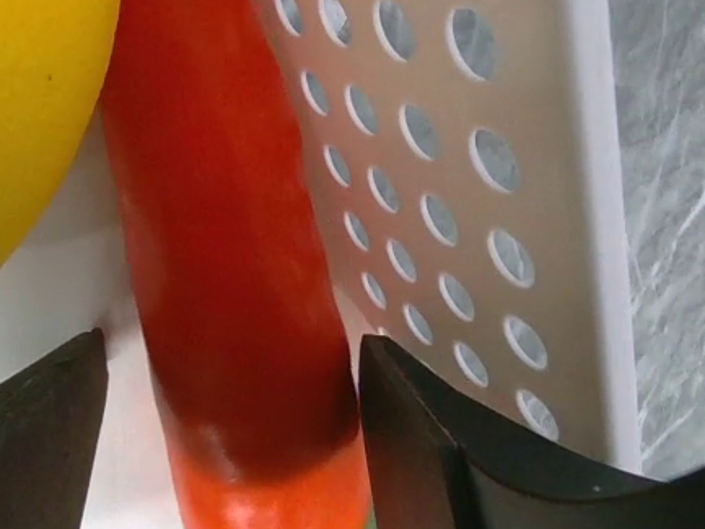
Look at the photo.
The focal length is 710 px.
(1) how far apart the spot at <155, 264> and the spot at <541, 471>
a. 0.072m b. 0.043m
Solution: a. 0.072m
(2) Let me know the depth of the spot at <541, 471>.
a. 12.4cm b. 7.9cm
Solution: b. 7.9cm
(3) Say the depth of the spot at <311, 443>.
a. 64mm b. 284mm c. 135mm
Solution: c. 135mm
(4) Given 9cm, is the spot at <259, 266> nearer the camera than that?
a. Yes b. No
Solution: b. No
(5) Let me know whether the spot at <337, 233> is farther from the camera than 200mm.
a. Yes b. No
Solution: b. No
